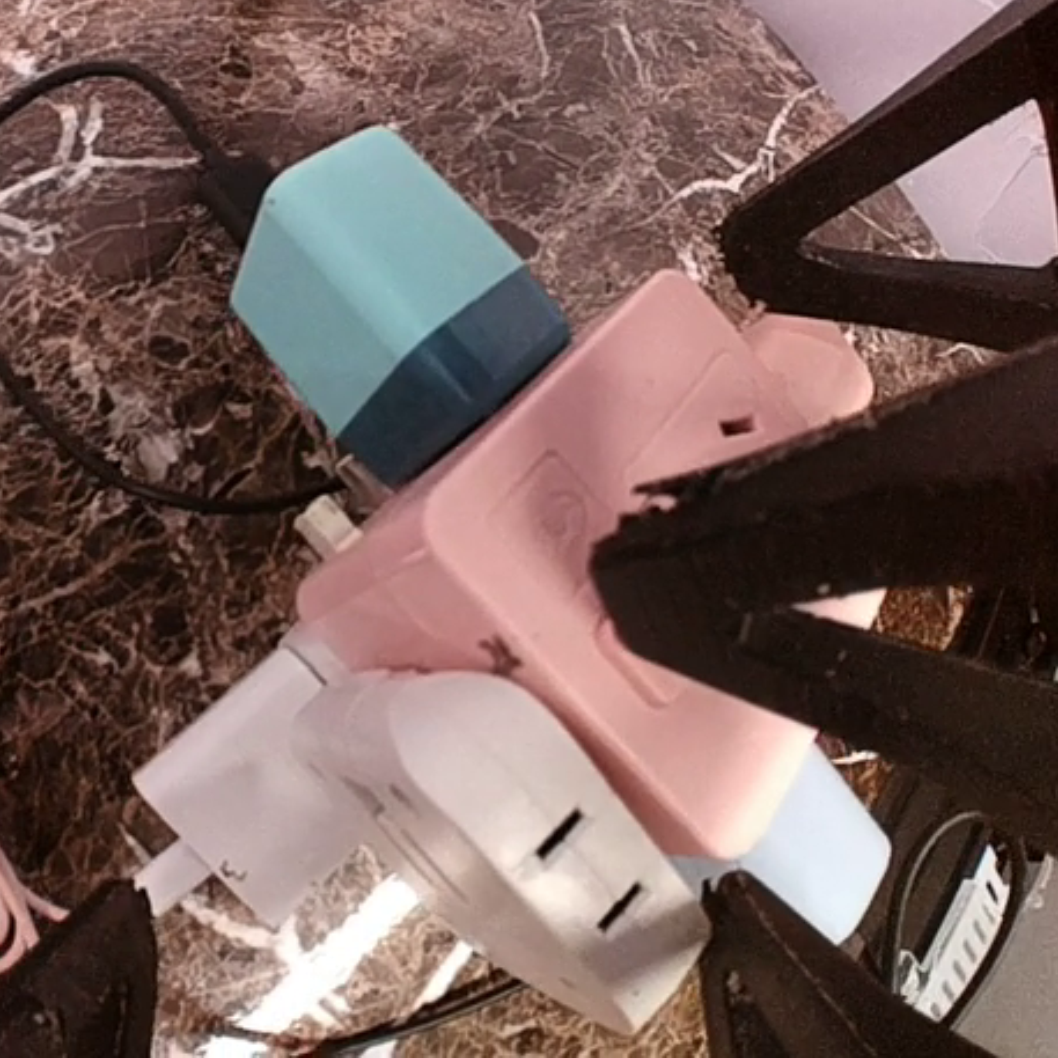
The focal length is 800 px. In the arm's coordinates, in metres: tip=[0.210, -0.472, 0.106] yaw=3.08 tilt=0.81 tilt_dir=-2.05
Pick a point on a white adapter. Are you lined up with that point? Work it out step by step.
White adapter: pixel (480, 797)
Going straight down, the gripper lands at: (283, 846)
Offset right in the image ≈ -0.005 m, ignoring height (the point only appears right of the landing spot because of the viewpoint)
Offset up in the image ≈ 0.019 m
Image right, in the arm's axes = (cos(yaw), sin(yaw)) = (cos(3.08), sin(3.08)) = (-0.998, 0.062)
Image up, in the arm's axes = (-sin(yaw), cos(yaw)) = (-0.062, -0.998)
Move = offset right · image right + offset up · image up = -0.005 · (-0.998, 0.062) + 0.019 · (-0.062, -0.998) = (0.004, -0.019) m
Target = tip + move = (0.210, -0.472) + (0.004, -0.019) = (0.214, -0.491) m
Distance to move = √(0.004² + (-0.019)²) = 0.019 m
Lined up (within 0.02 m)? 0.019 < 0.02, so yes
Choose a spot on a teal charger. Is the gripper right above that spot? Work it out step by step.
Teal charger: pixel (383, 295)
Going straight down, the gripper lands at: (283, 846)
Offset right in the image ≈ -0.011 m, ignoring height (the point only appears right of the landing spot because of the viewpoint)
Offset up in the image ≈ 0.081 m
Image right, in the arm's axes = (cos(yaw), sin(yaw)) = (cos(3.08), sin(3.08)) = (-0.998, 0.062)
Image up, in the arm's axes = (-sin(yaw), cos(yaw)) = (-0.062, -0.998)
Move = offset right · image right + offset up · image up = -0.011 · (-0.998, 0.062) + 0.081 · (-0.062, -0.998) = (0.006, -0.082) m
Target = tip + move = (0.210, -0.472) + (0.006, -0.082) = (0.216, -0.554) m
Distance to move = √(0.006² + (-0.082)²) = 0.082 m
Lined up (within 0.02 m)? 0.082 ≥ 0.02, so no
